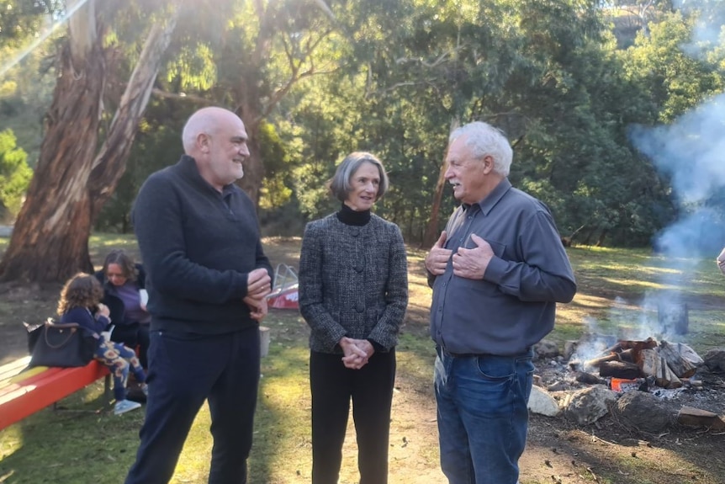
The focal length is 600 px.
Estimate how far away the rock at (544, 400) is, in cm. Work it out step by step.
Endpoints: (527, 402), (560, 410)
True size ≈ 25.5 cm
Size in the image = sqrt((560 - 527)^2 + (410 - 402)^2) = 34 px
Distance = focal length * true size / size in the image = 600 * 25.5 / 34 = 450.0 cm
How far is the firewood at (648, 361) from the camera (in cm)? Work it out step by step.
Endpoints: (649, 348), (649, 376)
True size ≈ 24.5 cm
Size in the image = 376 - 348 = 28 px
Distance = focal length * true size / size in the image = 600 * 24.5 / 28 = 525.0 cm
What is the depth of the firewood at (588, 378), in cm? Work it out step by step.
Endpoints: (576, 376), (603, 381)
True size ≈ 24.7 cm
Size in the image = sqrt((603 - 576)^2 + (381 - 376)^2) = 27 px
Distance = focal length * true size / size in the image = 600 * 24.7 / 27 = 548.9 cm
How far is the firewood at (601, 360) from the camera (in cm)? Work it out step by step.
Endpoints: (584, 365), (618, 355)
True size ≈ 33.6 cm
Size in the image = sqrt((618 - 584)^2 + (365 - 355)^2) = 35 px
Distance = focal length * true size / size in the image = 600 * 33.6 / 35 = 576.0 cm
